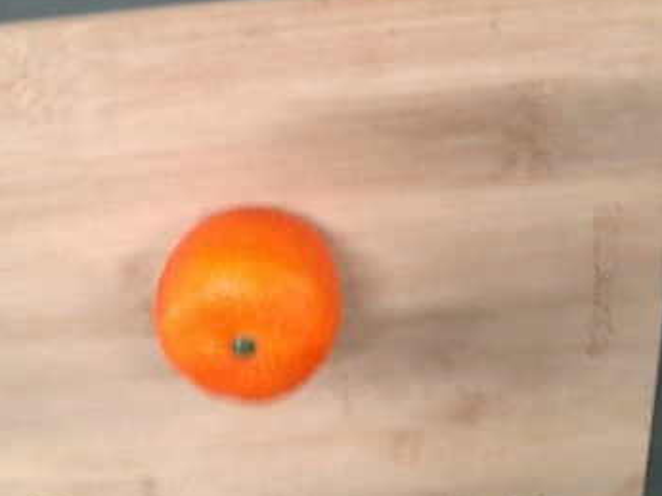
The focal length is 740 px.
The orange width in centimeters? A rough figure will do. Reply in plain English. To grasp the orange, the gripper must open about 6 cm.
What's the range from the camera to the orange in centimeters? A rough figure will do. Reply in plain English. From where the picture was taken, the orange is about 25 cm away.
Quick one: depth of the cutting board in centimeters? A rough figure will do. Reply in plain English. Seen from the camera, the cutting board lies at a depth of 27 cm.
